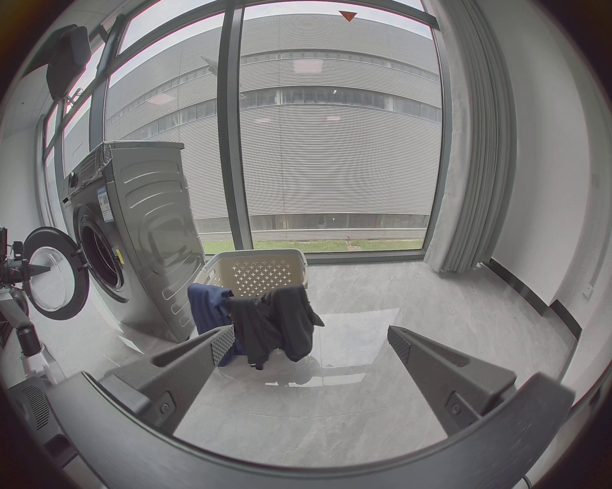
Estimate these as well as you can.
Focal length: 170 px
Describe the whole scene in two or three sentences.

A grey front-loading washing machine with its door open stands beside a light-coloured laundry basket with dark clothes hanging over its edge. They are on a shiny, pale floor in front of tall windows, with a grey curtain on the right and a large ridged building outside. The two dark jaws of a gripper reach in from the bottom of the view.

How much further away from here is point [422, 223] than the basket located at [255, 270]?

482mm

For this image, determine the depth of point [226, 191].

902mm

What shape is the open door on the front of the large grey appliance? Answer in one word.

Round

Compute the depth of point [433, 190] in camera coordinates.

1057mm

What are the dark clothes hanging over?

They are hanging over the edge of the light-coloured laundry basket.

What's the depth of point [371, 277] in this frame?

1052mm

